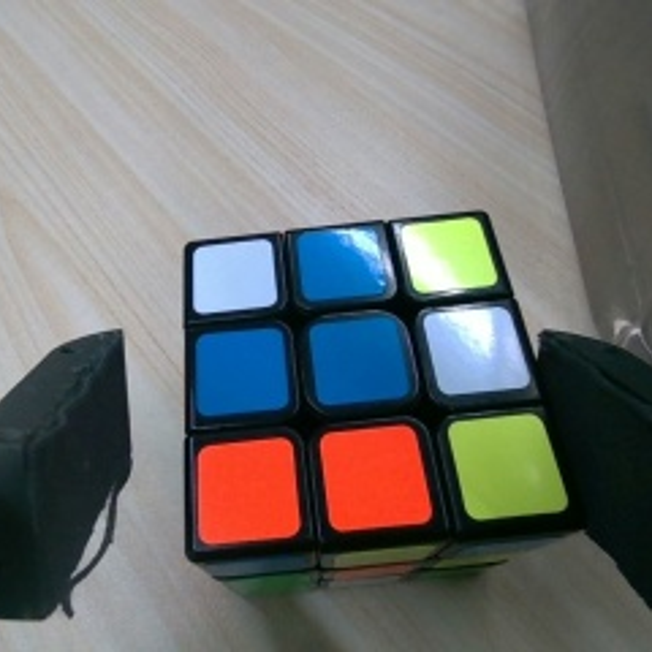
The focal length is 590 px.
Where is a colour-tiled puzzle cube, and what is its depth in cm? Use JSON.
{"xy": [376, 474], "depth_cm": 8.6}
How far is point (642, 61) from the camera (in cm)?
18.4
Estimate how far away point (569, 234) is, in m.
0.171
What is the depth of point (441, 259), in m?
0.102
